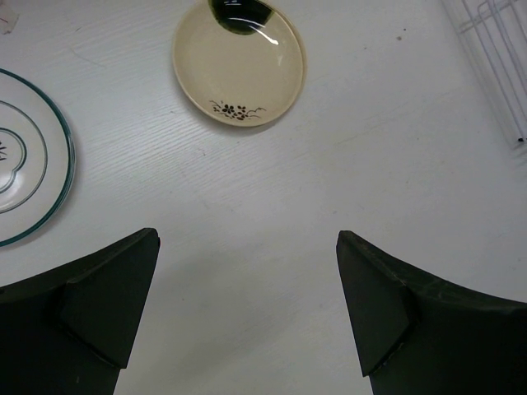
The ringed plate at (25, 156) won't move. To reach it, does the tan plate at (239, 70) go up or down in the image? down
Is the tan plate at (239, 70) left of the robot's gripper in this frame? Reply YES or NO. YES
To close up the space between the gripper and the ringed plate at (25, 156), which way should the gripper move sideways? left
